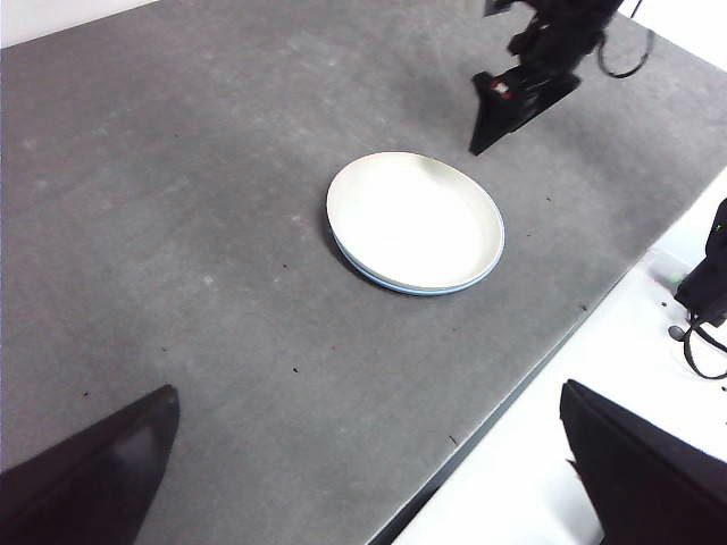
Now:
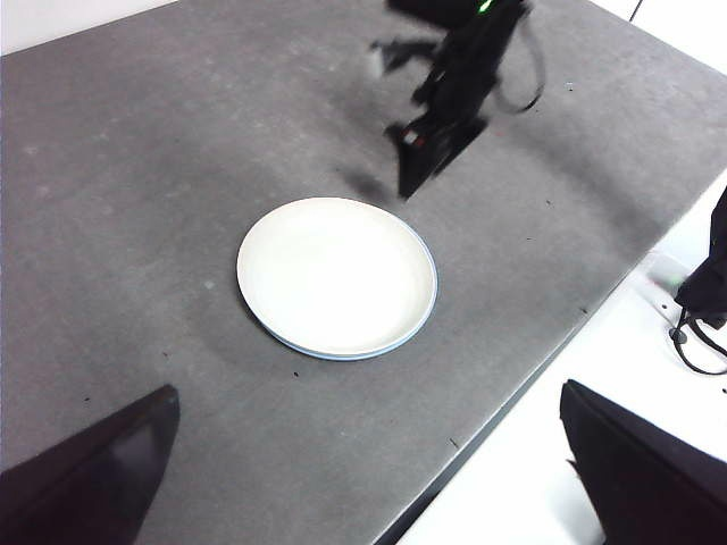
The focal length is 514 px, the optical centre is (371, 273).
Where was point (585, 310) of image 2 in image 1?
[585, 307]
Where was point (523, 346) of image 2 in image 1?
[522, 343]
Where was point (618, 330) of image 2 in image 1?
[618, 328]
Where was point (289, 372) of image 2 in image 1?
[288, 368]
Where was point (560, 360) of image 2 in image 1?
[560, 357]
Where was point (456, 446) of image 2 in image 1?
[455, 443]
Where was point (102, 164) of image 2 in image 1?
[101, 158]
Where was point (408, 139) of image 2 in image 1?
moved
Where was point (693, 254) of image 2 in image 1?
[692, 252]
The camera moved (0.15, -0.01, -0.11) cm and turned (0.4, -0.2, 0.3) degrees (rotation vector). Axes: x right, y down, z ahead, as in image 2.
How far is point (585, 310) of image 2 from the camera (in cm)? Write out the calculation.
Match in image 1: (585, 307)
Lens distortion: small
Without the rotation = (585, 307) rotated by (-0.4, 0.2, -0.3) degrees = (587, 310)
Disparity in x = 587 - 585 = 2 px, too small to triangulate
Depth by eye: about 57.2 cm
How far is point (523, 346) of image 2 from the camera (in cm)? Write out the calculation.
Match in image 1: (522, 343)
Lens distortion: small
Without the rotation = (522, 343) rotated by (-0.4, 0.2, -0.3) degrees = (524, 346)
Disparity in x = 524 - 523 = 1 px, too small to triangulate
Depth by eye: about 53.7 cm
